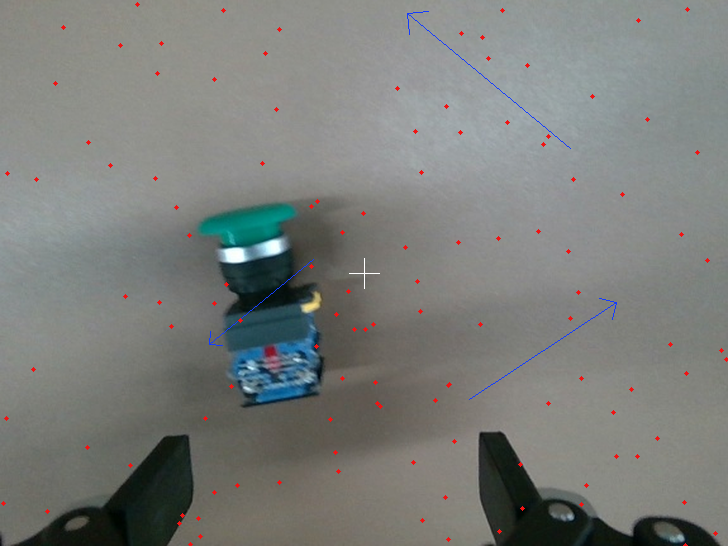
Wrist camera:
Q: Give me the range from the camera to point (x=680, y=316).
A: 8.5 in
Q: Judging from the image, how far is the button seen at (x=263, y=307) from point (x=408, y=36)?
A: 5.0 in
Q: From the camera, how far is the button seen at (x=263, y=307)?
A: 8.0 in
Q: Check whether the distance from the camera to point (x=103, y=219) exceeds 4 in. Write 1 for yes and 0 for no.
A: 1
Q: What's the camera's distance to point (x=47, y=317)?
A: 8.9 in
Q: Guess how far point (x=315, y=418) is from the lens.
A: 9.1 in
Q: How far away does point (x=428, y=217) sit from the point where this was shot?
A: 8.4 in
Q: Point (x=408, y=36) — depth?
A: 7.8 in
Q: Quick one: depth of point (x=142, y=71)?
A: 8.1 in
